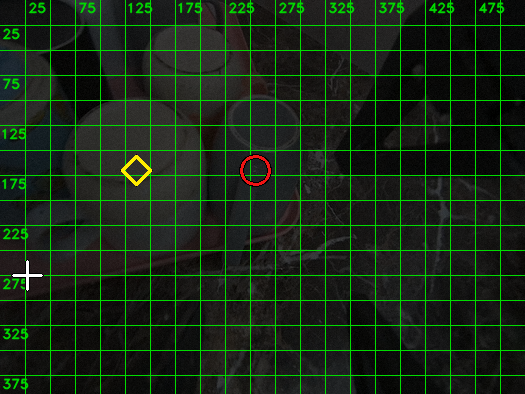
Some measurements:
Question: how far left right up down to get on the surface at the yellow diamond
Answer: Left 8.1 centimeters, up 1.4 centimeters.

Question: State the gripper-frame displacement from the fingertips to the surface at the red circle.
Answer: Left 1.2 centimeters, up 0.5 centimeters, forward 9.1 centimeters.

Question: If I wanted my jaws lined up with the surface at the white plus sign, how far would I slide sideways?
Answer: Left 18.2 centimeters.

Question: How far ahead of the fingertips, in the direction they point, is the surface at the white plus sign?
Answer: About 7.8 centimeters.

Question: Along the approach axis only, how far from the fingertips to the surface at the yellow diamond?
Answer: About 7.5 centimeters.

